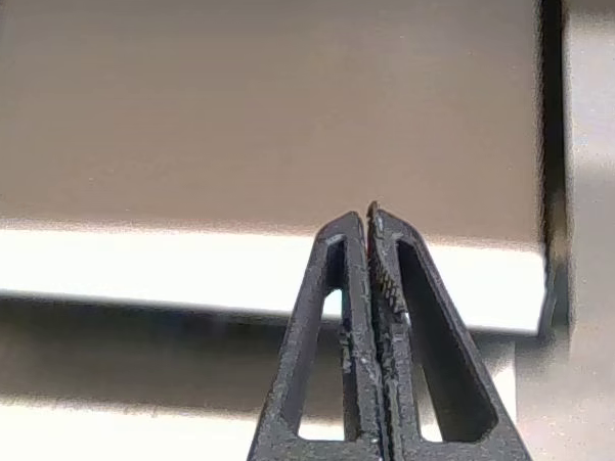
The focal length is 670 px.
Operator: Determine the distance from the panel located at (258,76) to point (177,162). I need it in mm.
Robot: 43
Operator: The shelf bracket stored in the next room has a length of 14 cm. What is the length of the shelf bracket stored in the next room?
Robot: The shelf bracket is 14 cm long.
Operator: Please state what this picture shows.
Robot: The picture shows a dark gripper with its two fingers closed together in front of a blurry, flat brownish-grey surface with a bright white edge.
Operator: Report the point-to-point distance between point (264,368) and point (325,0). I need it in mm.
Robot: 149
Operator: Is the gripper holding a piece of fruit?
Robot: No, it is not.
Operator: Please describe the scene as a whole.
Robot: A dark gripper with openings in its two fingers extends upward from the bottom of the view. Behind it is a flat brownish-grey surface with a bright, overexposed edge, and a darker band lies below that edge. The background is blurry, and a dark vertical gap runs along the right side of the surface.
